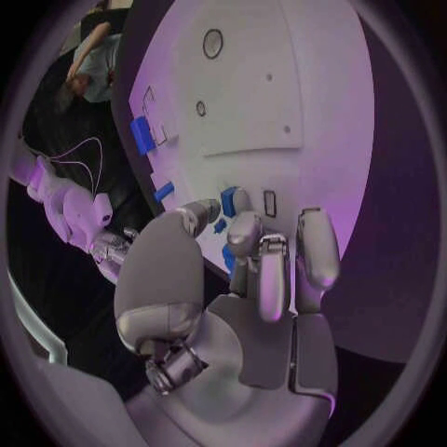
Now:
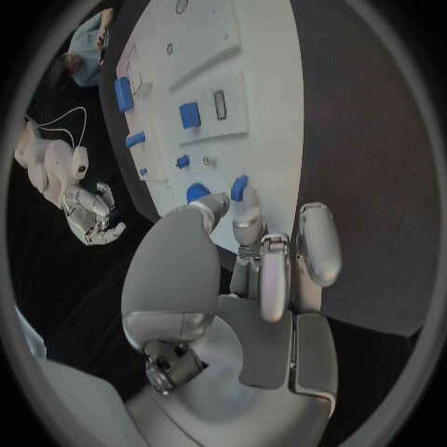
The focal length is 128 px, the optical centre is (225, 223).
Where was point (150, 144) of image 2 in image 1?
[181, 197]
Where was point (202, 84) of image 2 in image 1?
[249, 168]
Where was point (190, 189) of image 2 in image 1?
[228, 248]
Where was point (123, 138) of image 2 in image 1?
[145, 170]
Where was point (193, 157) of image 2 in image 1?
[232, 224]
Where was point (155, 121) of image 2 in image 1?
[185, 176]
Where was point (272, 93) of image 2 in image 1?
[328, 206]
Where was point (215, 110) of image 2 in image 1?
[264, 203]
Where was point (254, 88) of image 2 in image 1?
[311, 195]
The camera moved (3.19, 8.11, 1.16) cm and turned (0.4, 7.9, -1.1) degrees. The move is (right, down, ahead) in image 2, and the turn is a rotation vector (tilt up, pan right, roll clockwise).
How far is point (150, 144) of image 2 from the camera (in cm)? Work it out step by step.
Match in image 1: (181, 197)
Lens distortion: too large to triangulate
Depth by eye: about 20.8 cm
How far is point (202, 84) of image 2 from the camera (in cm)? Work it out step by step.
Match in image 1: (249, 168)
Lens distortion: too large to triangulate
Depth by eye: about 10.6 cm
